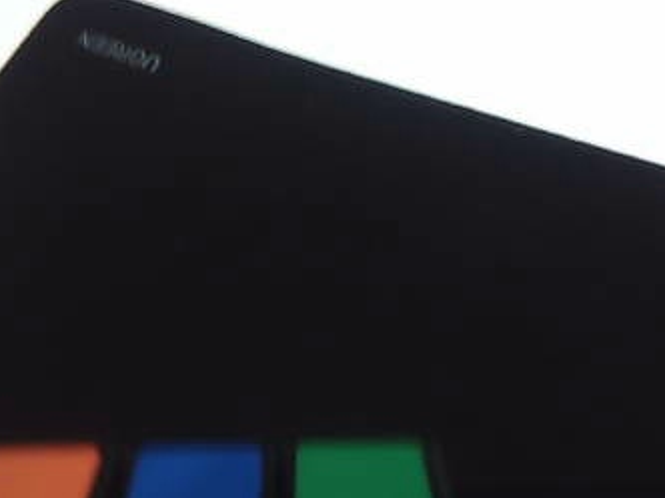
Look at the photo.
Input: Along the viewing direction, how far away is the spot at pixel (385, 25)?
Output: The spot at pixel (385, 25) sits 311 millimetres from the camera.
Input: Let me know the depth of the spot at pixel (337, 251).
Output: Seen from the camera, the spot at pixel (337, 251) lies at a depth of 267 millimetres.
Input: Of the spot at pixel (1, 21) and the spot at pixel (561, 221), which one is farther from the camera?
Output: Of the spot at pixel (561, 221) and the spot at pixel (1, 21), the more distant from the viewpoint is the spot at pixel (1, 21).
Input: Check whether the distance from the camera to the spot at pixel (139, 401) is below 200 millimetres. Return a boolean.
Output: False
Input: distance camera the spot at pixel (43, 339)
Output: Looking through the camera, the spot at pixel (43, 339) is about 272 millimetres away.
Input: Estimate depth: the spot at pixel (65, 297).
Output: Seen from the camera, the spot at pixel (65, 297) lies at a depth of 278 millimetres.
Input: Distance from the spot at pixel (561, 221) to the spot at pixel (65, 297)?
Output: As the crow flies, the spot at pixel (65, 297) to the spot at pixel (561, 221) is 149 millimetres.
